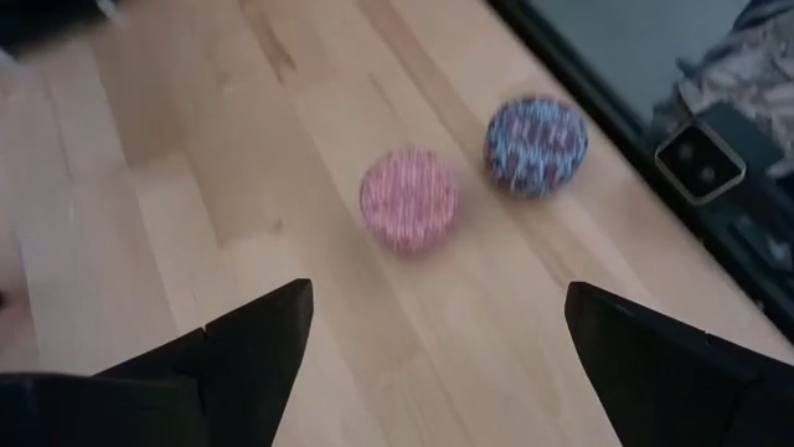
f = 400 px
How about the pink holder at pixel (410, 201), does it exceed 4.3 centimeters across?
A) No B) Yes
B)
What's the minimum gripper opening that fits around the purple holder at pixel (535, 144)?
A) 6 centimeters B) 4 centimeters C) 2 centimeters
A)
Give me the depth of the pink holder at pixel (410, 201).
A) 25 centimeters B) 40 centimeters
A)
